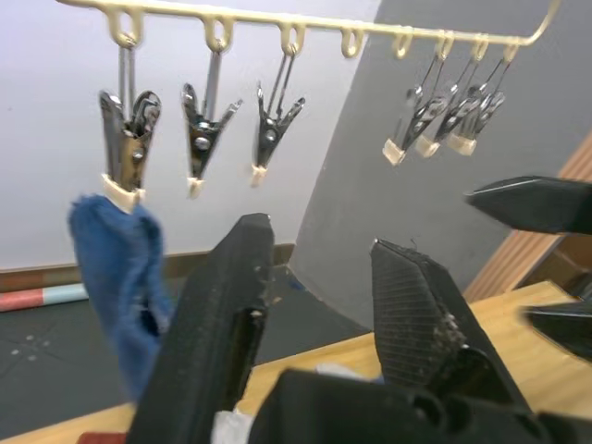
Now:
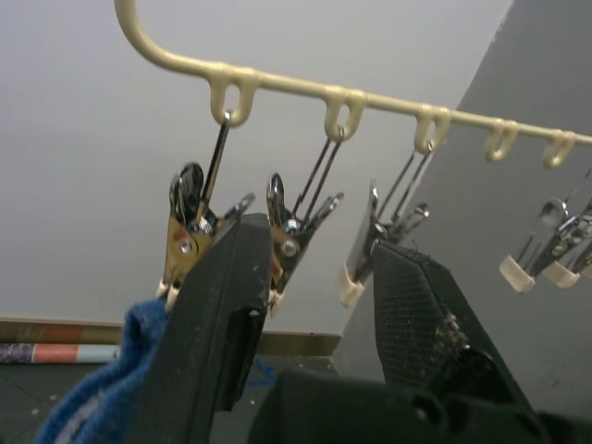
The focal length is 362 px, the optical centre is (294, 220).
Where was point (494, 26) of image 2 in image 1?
out of view
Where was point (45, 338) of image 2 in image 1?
[6, 287]
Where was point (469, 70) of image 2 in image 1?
out of view
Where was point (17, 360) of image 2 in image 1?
out of view
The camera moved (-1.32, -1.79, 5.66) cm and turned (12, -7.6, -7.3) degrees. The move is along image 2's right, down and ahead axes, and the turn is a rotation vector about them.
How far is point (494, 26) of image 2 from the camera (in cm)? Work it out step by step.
Same point in image 1: out of view, so can't triangulate
Depth by eye ≈ 83.7 cm
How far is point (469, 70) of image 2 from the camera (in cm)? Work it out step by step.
Same point in image 1: out of view, so can't triangulate
Depth by eye ≈ 86.7 cm
